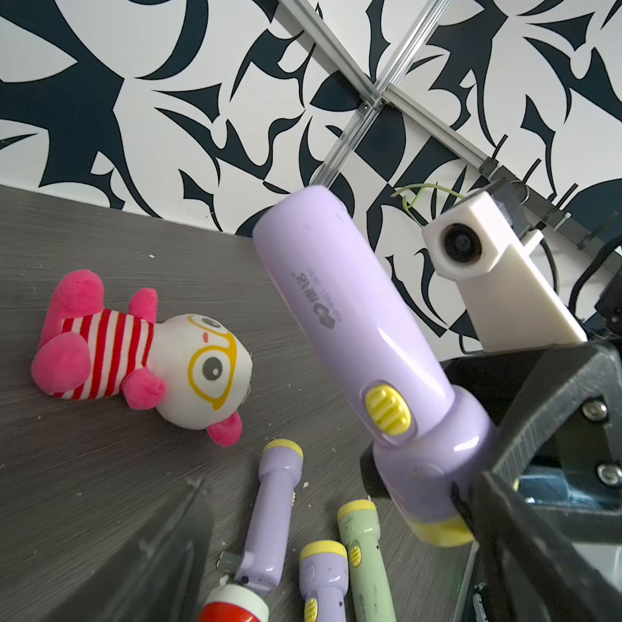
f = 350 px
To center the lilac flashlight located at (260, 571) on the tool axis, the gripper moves 62 millimetres left and 222 millimetres down.
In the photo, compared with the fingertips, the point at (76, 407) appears higher.
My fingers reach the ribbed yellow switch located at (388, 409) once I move 16 millimetres right, 9 millimetres up and 21 millimetres forward.
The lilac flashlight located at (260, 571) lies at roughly 280 millimetres from the camera.
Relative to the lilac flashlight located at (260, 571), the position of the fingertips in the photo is higher.
